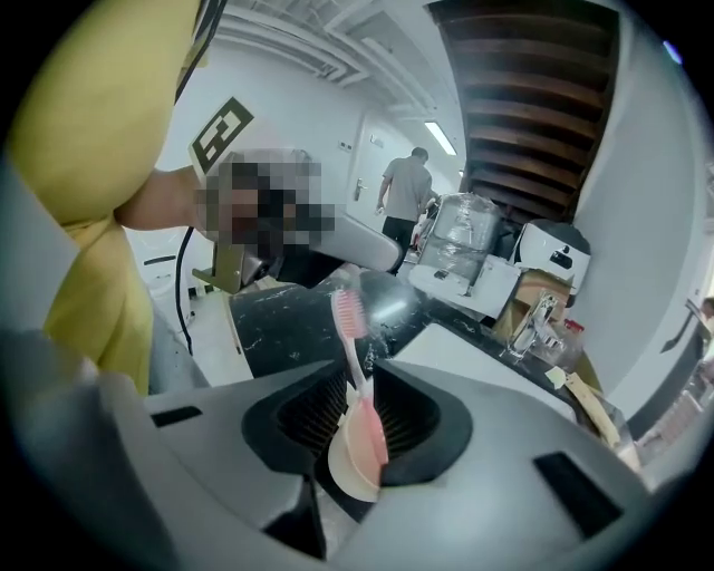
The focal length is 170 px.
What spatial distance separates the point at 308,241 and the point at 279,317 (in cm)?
24.0

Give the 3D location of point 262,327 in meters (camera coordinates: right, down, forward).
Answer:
(-0.170, 0.081, 0.268)

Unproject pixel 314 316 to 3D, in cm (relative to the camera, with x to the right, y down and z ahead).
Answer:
(-9.0, 7.0, 32.4)

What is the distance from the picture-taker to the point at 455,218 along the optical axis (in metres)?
1.279

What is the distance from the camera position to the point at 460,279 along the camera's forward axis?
1069 millimetres

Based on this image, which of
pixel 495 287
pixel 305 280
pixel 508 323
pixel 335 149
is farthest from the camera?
pixel 335 149

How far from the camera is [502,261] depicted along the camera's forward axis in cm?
83.0

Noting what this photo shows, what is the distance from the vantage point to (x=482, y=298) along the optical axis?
90.0cm

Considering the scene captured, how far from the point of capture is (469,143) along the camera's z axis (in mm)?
1363

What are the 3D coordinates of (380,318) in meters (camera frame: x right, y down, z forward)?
(0.050, 0.086, 0.380)

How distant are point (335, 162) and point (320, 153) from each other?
9.34 inches

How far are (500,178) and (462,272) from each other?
1.426 metres

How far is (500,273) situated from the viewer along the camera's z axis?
0.806 meters

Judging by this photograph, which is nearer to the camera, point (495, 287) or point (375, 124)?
point (495, 287)

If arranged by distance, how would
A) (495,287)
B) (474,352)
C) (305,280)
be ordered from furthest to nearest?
(495,287) → (474,352) → (305,280)

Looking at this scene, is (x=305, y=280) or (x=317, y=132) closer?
(x=305, y=280)

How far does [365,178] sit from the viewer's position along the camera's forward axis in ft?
7.752

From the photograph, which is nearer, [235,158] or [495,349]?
[235,158]

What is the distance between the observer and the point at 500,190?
5.312ft

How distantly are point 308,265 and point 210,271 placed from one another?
105 mm

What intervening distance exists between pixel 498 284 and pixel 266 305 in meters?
1.127

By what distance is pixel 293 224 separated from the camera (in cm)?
10.8

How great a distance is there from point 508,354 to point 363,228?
47.0cm
